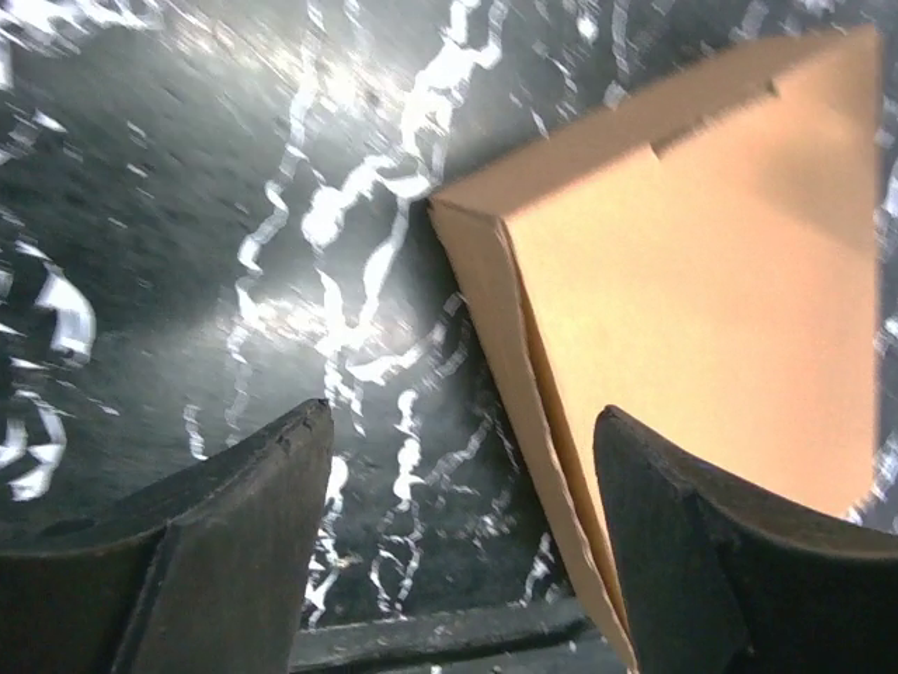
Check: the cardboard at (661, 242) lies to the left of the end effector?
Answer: No
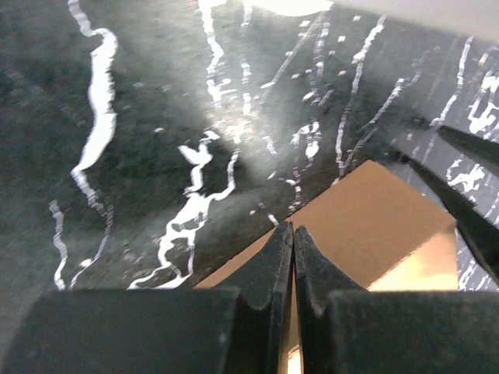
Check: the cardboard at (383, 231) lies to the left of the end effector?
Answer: No
